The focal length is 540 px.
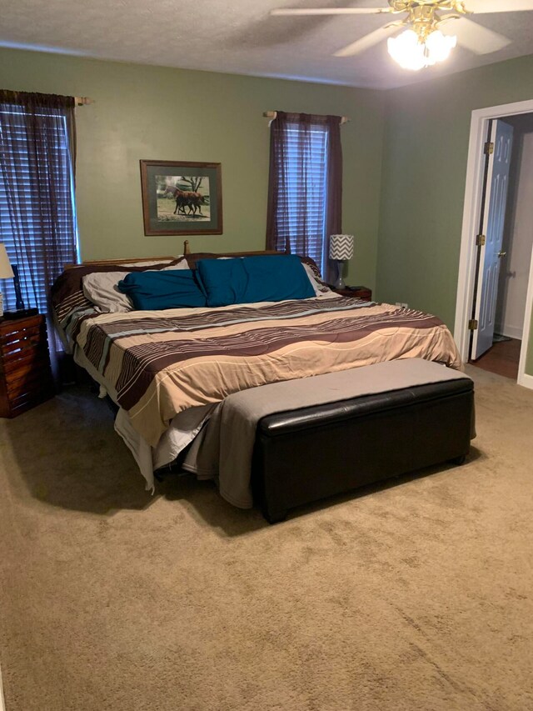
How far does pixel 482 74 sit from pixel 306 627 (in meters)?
4.19

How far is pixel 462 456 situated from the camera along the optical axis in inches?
116

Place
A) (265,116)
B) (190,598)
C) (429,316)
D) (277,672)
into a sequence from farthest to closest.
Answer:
1. (265,116)
2. (429,316)
3. (190,598)
4. (277,672)

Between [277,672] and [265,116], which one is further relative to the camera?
[265,116]

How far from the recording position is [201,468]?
2678 millimetres

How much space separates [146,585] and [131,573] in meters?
0.11

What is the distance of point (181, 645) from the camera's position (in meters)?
1.79

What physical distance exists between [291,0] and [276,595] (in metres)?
2.85

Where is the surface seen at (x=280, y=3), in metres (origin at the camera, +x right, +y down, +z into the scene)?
(0.07, -1.85, 2.85)

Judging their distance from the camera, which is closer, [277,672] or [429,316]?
[277,672]

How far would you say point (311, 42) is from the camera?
3582mm

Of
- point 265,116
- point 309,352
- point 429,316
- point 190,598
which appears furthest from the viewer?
point 265,116

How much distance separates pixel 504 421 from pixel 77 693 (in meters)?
2.94

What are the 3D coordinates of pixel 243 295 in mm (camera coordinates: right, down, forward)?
(-170, -444, 4020)

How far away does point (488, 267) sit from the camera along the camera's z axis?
4801 mm

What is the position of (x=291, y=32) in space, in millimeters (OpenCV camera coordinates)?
(152, -1993, 3346)

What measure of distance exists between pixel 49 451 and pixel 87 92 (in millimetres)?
2660

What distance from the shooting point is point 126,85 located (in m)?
4.16

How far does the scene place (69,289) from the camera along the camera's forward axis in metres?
3.93

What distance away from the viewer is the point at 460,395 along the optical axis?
2.82 meters

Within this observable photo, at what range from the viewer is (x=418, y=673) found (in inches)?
65.7

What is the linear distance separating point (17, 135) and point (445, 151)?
342 cm

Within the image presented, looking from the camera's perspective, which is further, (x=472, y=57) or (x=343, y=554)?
(x=472, y=57)
